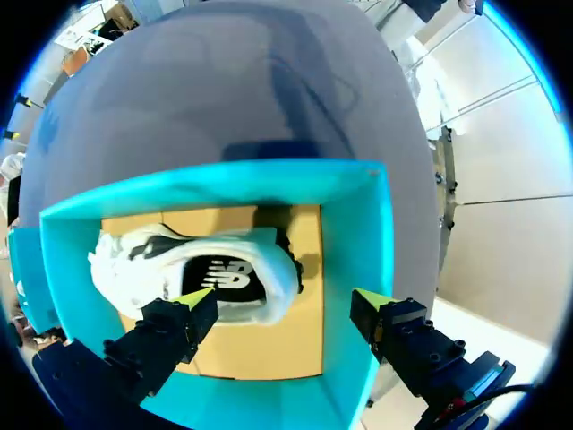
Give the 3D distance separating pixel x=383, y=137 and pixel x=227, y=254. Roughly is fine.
Roughly 11 inches.
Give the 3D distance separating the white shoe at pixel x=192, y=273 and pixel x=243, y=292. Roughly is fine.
Roughly 2 inches.
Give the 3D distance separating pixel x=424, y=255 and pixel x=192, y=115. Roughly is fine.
Roughly 17 inches.
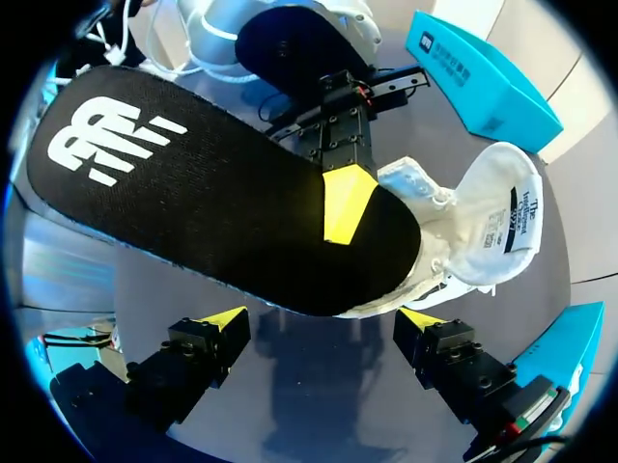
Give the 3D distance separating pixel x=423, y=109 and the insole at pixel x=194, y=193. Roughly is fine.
Roughly 15 inches.
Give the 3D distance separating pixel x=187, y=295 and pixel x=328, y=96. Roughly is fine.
Roughly 10 inches.
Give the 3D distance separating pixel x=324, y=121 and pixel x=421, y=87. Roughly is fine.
Roughly 14 inches.
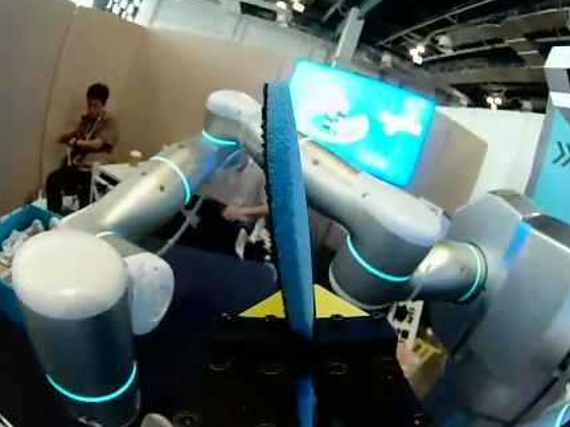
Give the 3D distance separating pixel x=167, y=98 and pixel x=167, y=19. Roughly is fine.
Roughly 220 inches.
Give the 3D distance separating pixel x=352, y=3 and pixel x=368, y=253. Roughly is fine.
Roughly 262 inches.
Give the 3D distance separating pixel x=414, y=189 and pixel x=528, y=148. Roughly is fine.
Roughly 49 inches.
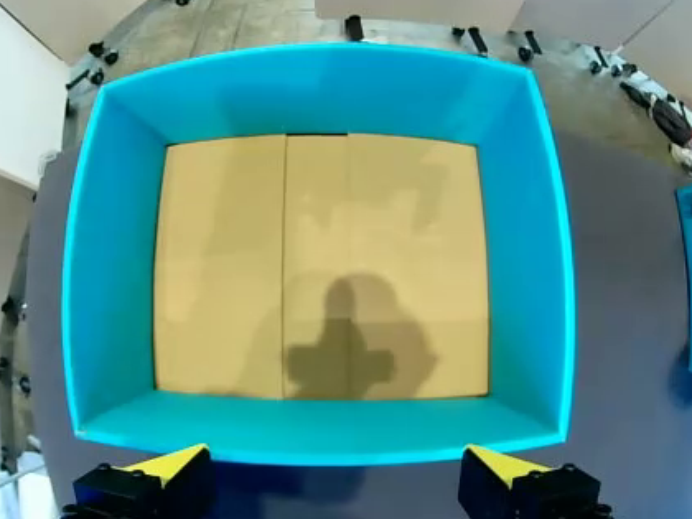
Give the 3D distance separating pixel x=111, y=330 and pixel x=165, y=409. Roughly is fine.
Roughly 3 inches.
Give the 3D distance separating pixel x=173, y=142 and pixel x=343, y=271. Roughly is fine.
Roughly 10 inches.
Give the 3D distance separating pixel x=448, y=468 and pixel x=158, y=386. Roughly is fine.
Roughly 13 inches.
